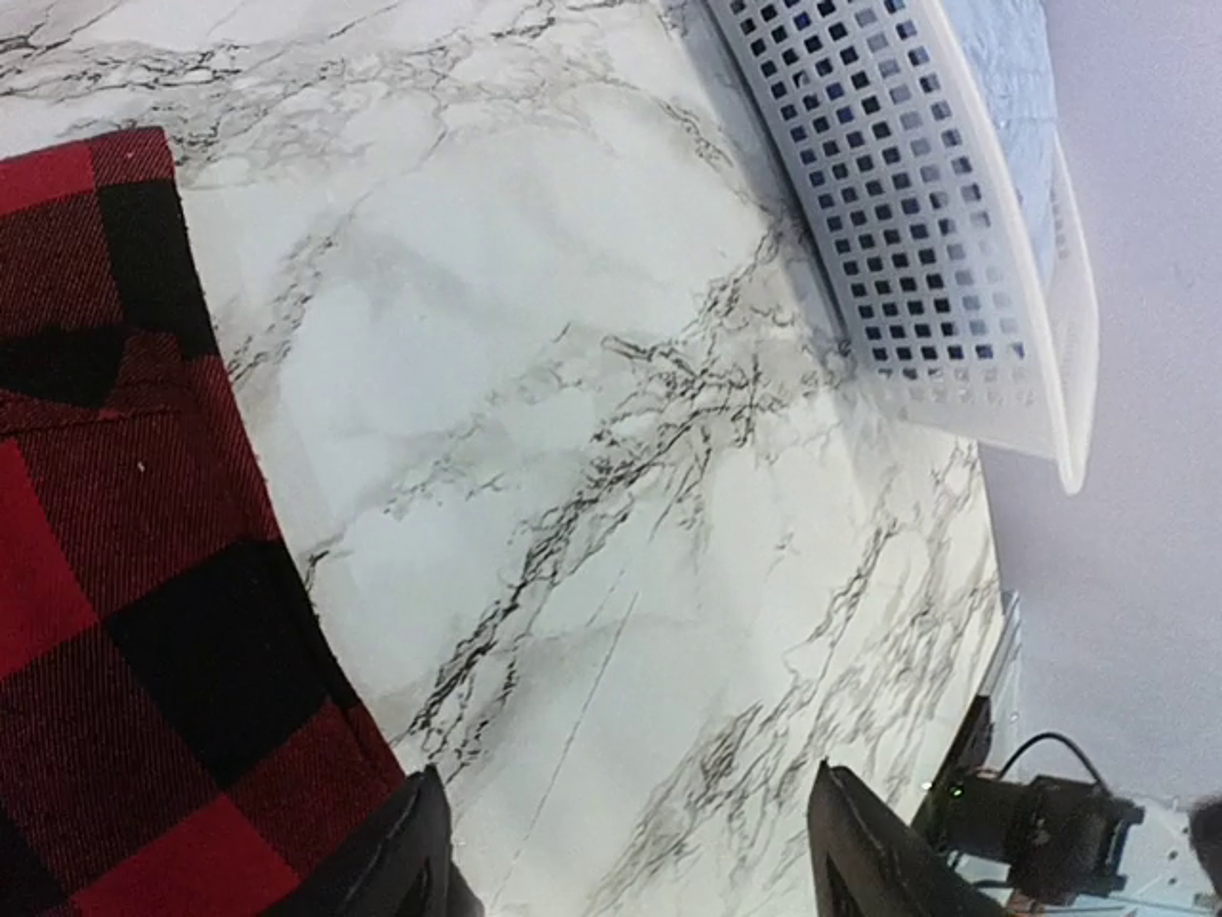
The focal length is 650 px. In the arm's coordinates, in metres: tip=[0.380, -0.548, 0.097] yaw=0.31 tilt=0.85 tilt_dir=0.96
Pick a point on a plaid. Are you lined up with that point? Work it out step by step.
Plaid: at (193, 753)
Where the gripper would land if it went straight down: (417, 692)
Offset right in the picture ≈ -0.061 m
Offset up in the picture ≈ 0.004 m
Picture right, in the arm's axes = (cos(yaw), sin(yaw)) = (cos(0.31), sin(0.31)) = (0.952, 0.305)
Picture up, in the arm's axes = (-sin(yaw), cos(yaw)) = (-0.305, 0.952)
Move = offset right · picture right + offset up · picture up = -0.061 · (0.952, 0.305) + 0.004 · (-0.305, 0.952) = (-0.059, -0.015) m
Goal = tip + move = (0.380, -0.548) + (-0.059, -0.015) = (0.321, -0.563) m
Distance to move = √((-0.059)² + (-0.015)²) = 0.061 m
Lined up (within 0.02 m)? 0.061 ≥ 0.02, so no
